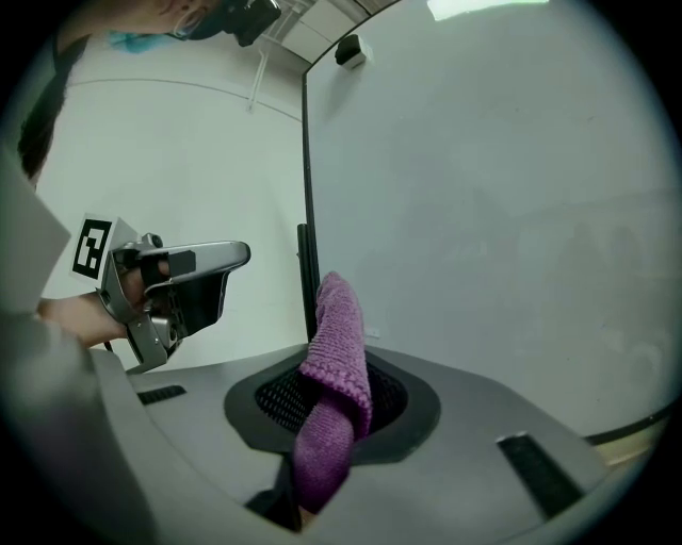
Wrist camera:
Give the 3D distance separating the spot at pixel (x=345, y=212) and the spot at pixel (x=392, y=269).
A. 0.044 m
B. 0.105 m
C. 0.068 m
B. 0.105 m
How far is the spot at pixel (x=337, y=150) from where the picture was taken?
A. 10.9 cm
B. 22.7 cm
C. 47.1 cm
B. 22.7 cm
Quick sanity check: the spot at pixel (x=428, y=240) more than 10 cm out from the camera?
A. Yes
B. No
A. Yes
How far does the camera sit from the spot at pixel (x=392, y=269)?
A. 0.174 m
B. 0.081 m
A. 0.174 m
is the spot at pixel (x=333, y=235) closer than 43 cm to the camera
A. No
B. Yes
B. Yes
